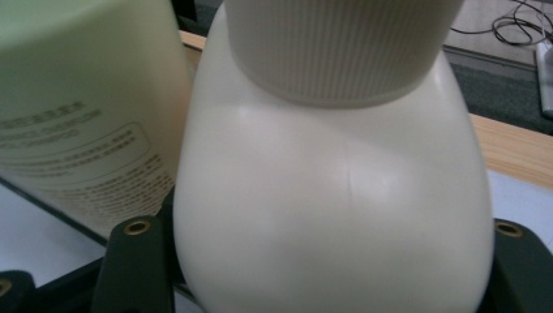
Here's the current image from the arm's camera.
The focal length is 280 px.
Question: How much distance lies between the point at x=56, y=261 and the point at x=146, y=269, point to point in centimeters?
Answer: Roughly 20.4 centimeters in a straight line.

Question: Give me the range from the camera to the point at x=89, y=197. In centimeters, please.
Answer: Maybe 10.0 centimeters.

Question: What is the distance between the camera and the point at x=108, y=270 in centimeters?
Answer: 6.4 centimeters, roughly.

